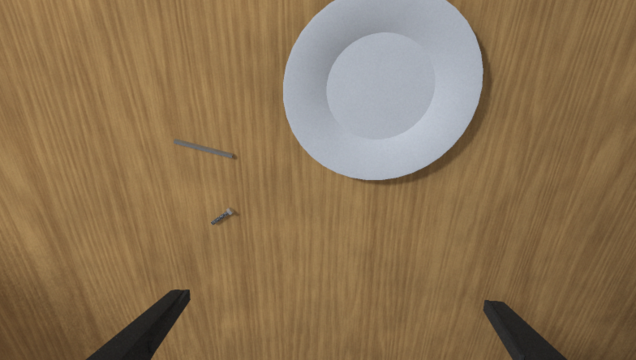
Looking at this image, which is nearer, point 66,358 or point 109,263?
point 109,263

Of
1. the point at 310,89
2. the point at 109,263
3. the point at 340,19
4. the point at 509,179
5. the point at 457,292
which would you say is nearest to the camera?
the point at 340,19

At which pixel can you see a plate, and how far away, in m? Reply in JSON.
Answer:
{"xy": [382, 83], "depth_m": 0.338}

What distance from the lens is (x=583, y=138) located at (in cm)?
37.6

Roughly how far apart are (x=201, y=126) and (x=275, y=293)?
20.6 cm

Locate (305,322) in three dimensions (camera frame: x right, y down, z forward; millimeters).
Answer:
(-15, 166, 483)

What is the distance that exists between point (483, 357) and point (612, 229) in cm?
22.6

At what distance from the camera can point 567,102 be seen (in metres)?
0.358

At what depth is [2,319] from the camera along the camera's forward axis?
45.8cm

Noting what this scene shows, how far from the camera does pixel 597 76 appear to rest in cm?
34.7

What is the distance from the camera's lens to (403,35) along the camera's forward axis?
12.59 inches

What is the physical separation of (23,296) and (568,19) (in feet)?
1.889

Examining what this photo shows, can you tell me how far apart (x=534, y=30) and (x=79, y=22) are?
34.6 centimetres

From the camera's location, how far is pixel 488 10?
0.317 metres

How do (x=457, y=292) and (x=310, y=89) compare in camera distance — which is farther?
(x=457, y=292)

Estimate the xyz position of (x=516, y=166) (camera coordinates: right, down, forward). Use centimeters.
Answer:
(18.7, -1.3, 38.9)

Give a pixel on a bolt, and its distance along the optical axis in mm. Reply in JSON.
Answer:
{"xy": [222, 216], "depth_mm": 397}

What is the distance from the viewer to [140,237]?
41.1cm

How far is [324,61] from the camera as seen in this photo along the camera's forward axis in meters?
0.323
